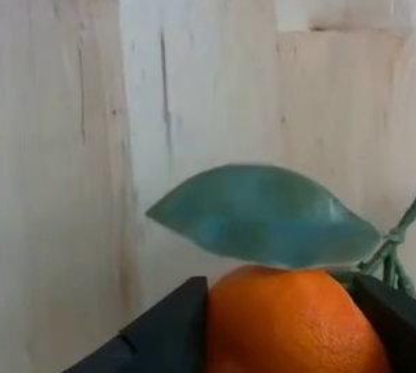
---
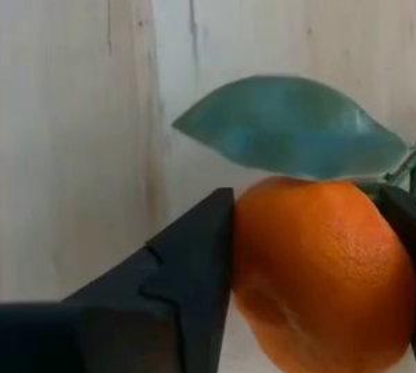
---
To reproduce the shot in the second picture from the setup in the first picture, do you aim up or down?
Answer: Down
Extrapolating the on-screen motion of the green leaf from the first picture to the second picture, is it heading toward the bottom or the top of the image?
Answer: The top
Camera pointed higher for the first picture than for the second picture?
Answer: Yes
